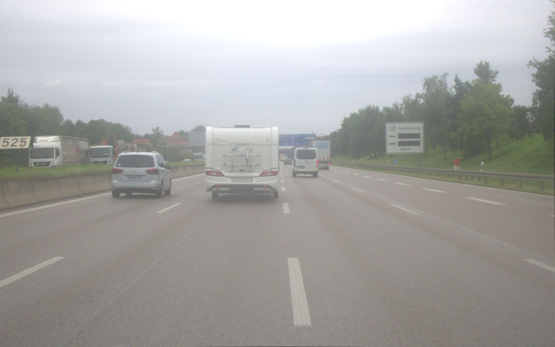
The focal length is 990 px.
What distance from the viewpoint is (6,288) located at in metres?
11.4

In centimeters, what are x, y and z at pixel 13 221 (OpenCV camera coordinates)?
(-591, 116, 2235)

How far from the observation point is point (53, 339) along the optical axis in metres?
8.20

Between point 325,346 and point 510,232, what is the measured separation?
1289 cm

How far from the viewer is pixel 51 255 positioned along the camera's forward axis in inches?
593

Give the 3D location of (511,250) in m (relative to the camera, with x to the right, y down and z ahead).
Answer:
(3.91, 1.33, 16.40)

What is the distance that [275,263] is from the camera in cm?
1412

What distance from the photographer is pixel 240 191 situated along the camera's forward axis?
34.9 meters

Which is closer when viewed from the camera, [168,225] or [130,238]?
[130,238]

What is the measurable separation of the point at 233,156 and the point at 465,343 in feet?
78.8

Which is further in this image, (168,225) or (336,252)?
(168,225)

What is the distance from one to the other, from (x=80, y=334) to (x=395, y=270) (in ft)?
18.6

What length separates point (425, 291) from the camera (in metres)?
11.3

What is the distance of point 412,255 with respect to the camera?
50.2 feet

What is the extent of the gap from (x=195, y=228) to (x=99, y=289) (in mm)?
9569

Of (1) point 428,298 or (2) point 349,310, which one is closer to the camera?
(2) point 349,310

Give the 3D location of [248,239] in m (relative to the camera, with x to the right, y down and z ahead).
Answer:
(-0.50, 1.26, 18.06)

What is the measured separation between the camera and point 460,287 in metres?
11.6

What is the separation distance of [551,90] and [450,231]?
55252 mm

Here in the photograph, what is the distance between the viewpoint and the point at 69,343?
26.5 feet

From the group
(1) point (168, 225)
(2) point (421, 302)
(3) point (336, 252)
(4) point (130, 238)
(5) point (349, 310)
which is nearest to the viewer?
(5) point (349, 310)

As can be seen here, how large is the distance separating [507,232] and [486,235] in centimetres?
101

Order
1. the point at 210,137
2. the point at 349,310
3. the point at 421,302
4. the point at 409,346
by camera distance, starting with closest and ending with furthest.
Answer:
1. the point at 409,346
2. the point at 349,310
3. the point at 421,302
4. the point at 210,137
